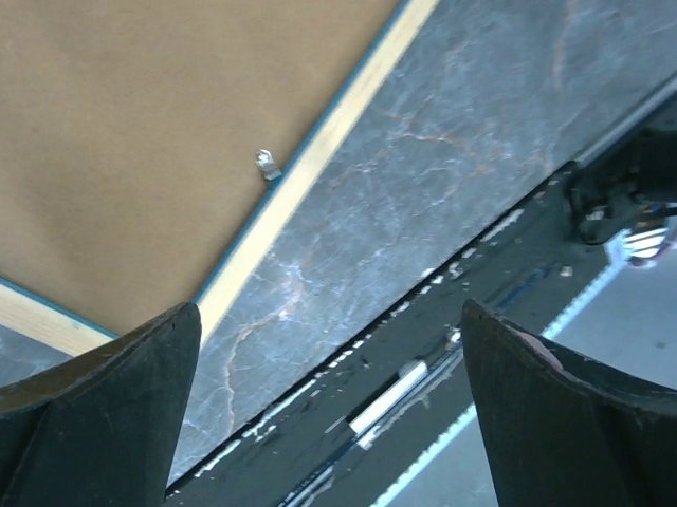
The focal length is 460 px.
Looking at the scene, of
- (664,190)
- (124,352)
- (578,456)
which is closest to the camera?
(578,456)

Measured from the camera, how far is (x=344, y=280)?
286 millimetres

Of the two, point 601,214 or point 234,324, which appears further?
point 601,214

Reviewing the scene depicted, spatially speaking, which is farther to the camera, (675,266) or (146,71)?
(675,266)

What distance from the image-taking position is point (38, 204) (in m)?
0.198

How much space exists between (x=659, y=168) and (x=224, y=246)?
0.363m

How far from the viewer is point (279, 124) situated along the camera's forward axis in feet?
0.814

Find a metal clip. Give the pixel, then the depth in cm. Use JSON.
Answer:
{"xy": [267, 163], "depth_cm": 24.8}

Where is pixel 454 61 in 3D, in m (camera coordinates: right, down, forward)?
(0.076, -0.126, 0.301)

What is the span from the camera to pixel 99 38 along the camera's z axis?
0.656 ft

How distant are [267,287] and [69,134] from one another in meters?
0.122

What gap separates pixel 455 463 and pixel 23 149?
1.164 ft

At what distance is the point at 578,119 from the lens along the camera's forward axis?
1.228 ft

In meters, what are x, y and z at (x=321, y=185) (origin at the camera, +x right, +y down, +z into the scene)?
(-0.010, -0.040, 0.267)

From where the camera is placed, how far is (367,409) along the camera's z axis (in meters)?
0.310

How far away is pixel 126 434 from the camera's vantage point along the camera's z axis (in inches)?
3.69

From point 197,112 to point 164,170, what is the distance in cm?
3.3

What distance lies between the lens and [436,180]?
0.309 metres
